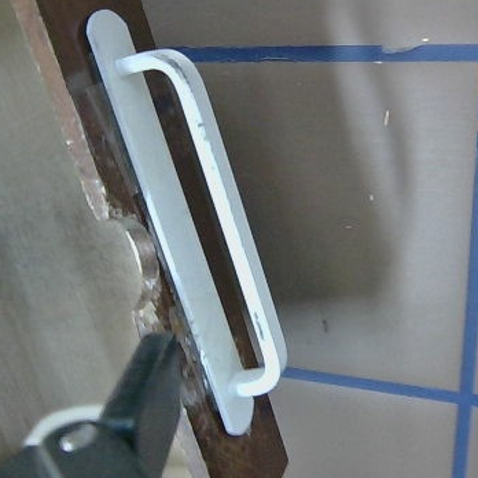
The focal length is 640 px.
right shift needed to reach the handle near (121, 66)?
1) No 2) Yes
1
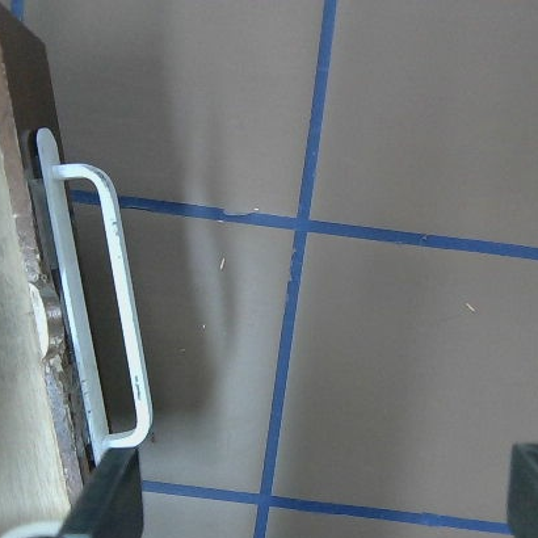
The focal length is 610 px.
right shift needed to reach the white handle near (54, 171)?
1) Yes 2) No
2
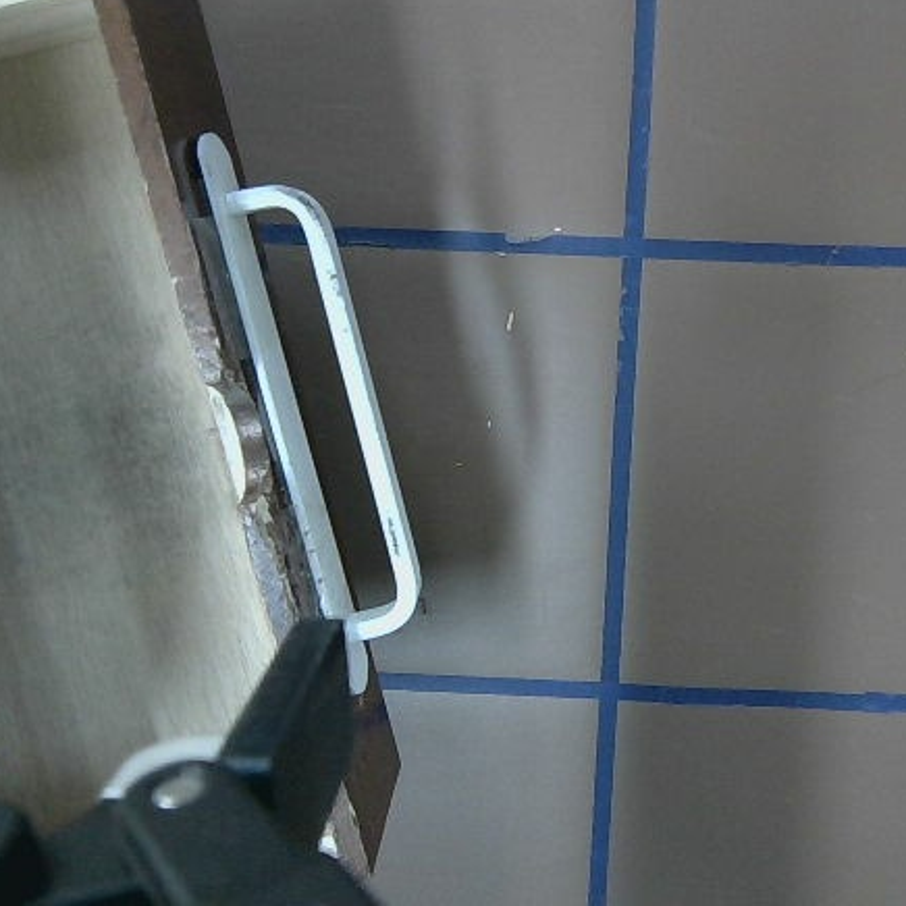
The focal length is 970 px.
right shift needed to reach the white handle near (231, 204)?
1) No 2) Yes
1
